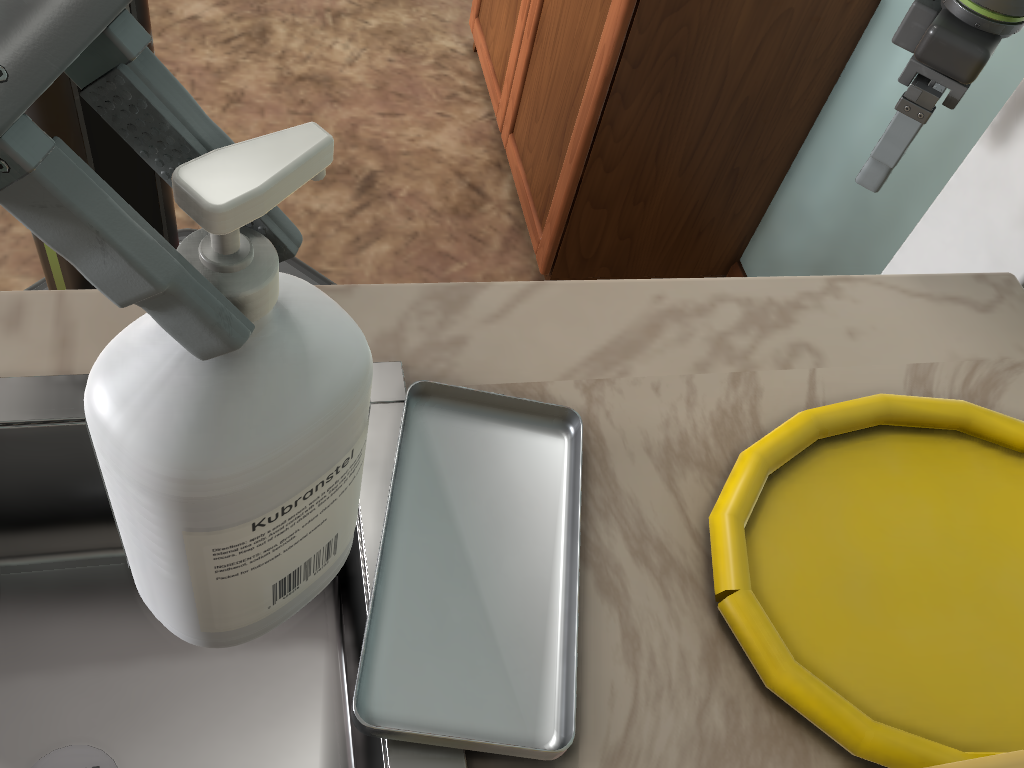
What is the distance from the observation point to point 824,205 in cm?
157.4

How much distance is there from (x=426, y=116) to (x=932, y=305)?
155.8 centimetres

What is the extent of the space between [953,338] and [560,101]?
1.064 metres

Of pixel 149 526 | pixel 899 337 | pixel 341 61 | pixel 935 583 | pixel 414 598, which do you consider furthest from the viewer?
pixel 341 61

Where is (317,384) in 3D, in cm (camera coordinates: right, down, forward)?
(-6.7, 0.0, 31.9)

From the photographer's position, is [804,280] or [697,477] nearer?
[697,477]

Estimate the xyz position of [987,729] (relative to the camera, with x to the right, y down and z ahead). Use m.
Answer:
(0.264, 0.192, 0.517)

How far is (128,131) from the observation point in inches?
10.91

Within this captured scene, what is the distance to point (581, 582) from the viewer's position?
0.529 m

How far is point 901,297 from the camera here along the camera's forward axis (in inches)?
28.66

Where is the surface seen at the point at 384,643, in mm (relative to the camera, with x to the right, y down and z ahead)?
(-66, 134, 481)

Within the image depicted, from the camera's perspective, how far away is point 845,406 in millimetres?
620

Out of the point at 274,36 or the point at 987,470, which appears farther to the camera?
the point at 274,36

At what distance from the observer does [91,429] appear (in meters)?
0.311

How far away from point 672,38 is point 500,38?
0.695m

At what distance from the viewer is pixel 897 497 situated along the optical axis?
602mm

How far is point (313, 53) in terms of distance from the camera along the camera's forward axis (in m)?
2.153

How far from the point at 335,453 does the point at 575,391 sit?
28.9cm

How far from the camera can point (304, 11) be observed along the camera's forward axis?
224.4 cm

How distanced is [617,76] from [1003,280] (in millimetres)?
801

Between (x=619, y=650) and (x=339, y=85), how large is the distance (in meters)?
1.846

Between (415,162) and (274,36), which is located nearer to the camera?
(415,162)

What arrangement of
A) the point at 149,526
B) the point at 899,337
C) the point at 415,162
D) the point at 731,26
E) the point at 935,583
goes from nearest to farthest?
the point at 149,526, the point at 935,583, the point at 899,337, the point at 731,26, the point at 415,162
